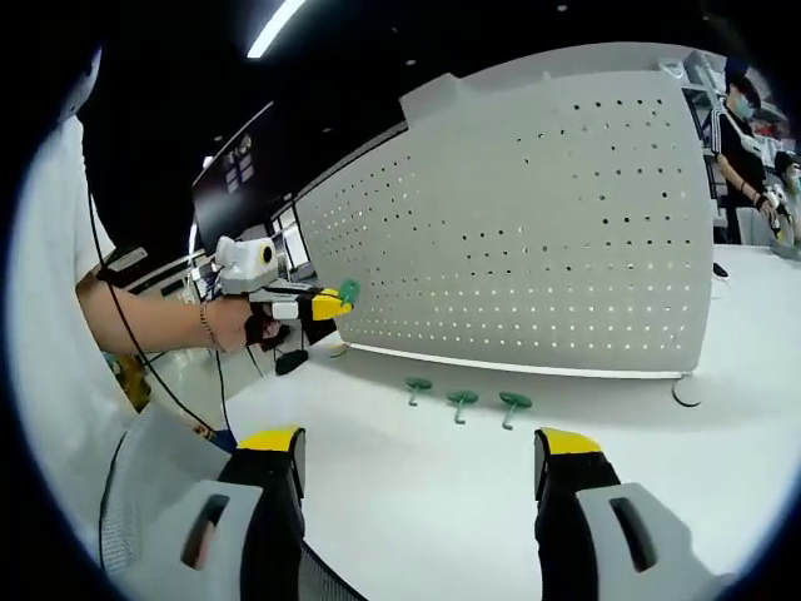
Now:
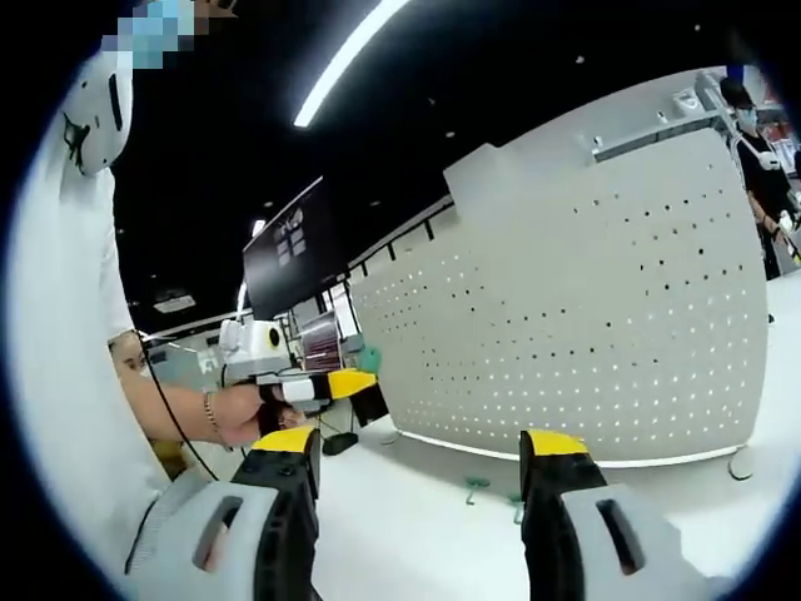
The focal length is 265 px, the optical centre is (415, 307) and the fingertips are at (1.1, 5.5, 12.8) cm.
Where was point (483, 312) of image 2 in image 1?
[427, 231]
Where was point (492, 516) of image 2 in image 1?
[435, 419]
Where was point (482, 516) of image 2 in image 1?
[426, 419]
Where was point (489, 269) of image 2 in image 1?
[431, 185]
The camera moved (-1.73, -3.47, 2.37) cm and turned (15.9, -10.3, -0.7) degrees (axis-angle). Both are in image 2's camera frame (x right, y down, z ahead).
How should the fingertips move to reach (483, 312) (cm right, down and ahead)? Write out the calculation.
Same point in image 1: (427, 231)
Lens distortion: too large to triangulate
Estimated depth ≈ 35.5 cm
Right of the camera ≈ 9.4 cm
Down from the camera ≈ 0.6 cm
From the fingertips = (right, down, depth) - fingertips = (9.4, 0.6, 35.5) - (1.1, 5.5, 12.8) = (8.3, -4.9, 22.7) cm
Between the fingers? no
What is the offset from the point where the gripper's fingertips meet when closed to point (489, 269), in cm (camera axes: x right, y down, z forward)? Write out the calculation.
Same point in image 1: (431, 185)
Lens distortion: too large to triangulate
Estimated depth ≈ 33.4 cm
Right of the camera ≈ 9.7 cm
Down from the camera ≈ -5.0 cm
From the fingertips = (right, down, depth) - fingertips = (9.7, -5.0, 33.4) - (1.1, 5.5, 12.8) = (8.6, -10.5, 20.6) cm
Between the fingers? no
